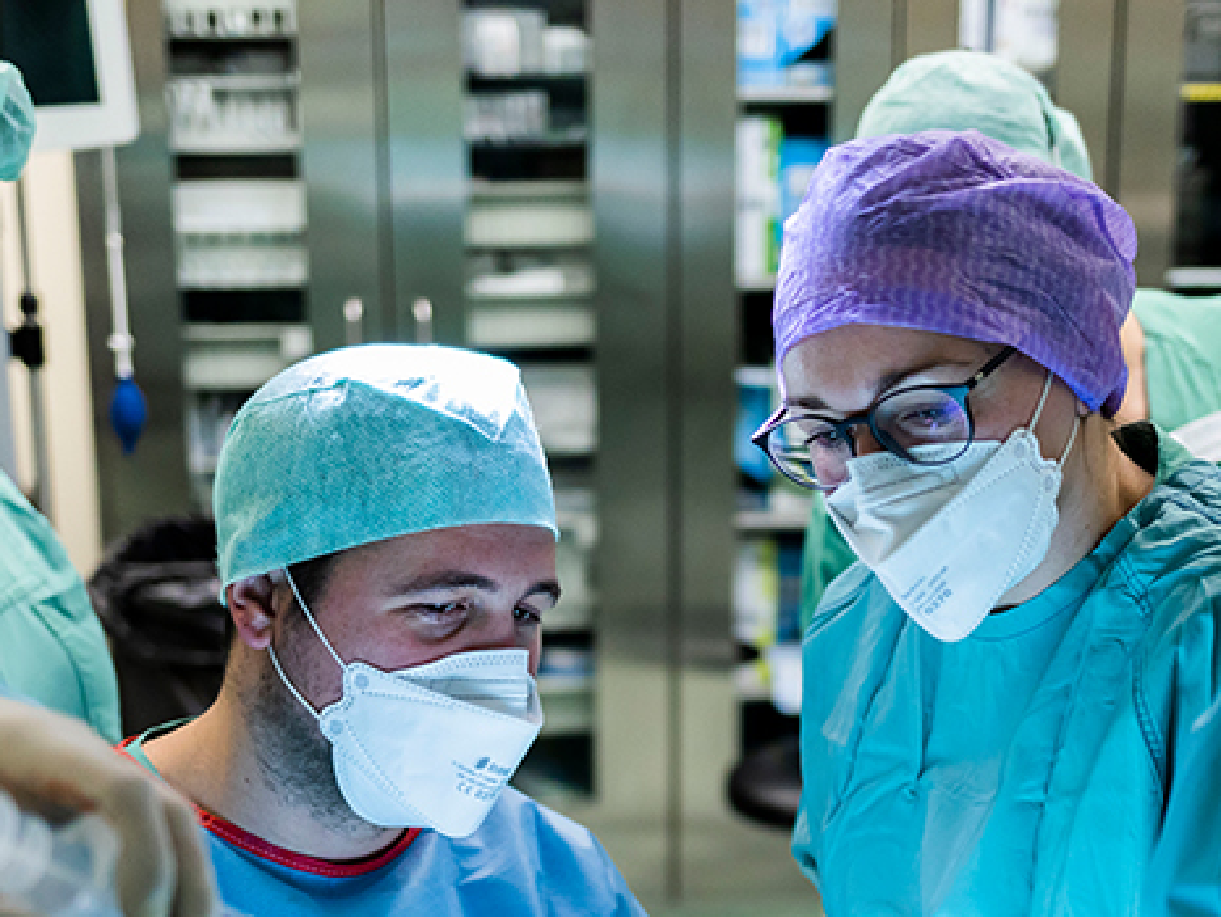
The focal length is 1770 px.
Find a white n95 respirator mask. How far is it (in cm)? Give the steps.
Location: (425, 734)
Opposite edges: (284, 687), (530, 742)
Size in pixels = √((530 - 284)² + (742 - 687)²) = 252 px
True size ≈ 15.9 cm
Depth = focal length · true size / size in pixels = 1770 · 15.9 / 252 = 111.7 cm
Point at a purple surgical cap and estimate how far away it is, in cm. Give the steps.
Location: (962, 255)
Opposite edges: (789, 218), (1135, 292)
Size in pixels = √((1135 - 789)² + (292 - 218)²) = 354 px
True size ≈ 20.1 cm
Depth = focal length · true size / size in pixels = 1770 · 20.1 / 354 = 100.5 cm
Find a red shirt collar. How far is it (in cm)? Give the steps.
Location: (271, 847)
Opposite edges: (113, 750), (378, 871)
Size in pixels = √((378 - 113)² + (871 - 750)²) = 291 px
True size ≈ 18.3 cm
Depth = focal length · true size / size in pixels = 1770 · 18.3 / 291 = 111.3 cm
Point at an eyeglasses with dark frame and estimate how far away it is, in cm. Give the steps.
Location: (886, 425)
Opposite edges: (766, 454), (1010, 357)
Size in pixels = √((1010 - 766)² + (454 - 357)²) = 263 px
True size ≈ 15.2 cm
Depth = focal length · true size / size in pixels = 1770 · 15.2 / 263 = 102.3 cm
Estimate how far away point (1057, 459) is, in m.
1.034
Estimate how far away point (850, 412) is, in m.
1.022
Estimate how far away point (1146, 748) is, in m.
0.933
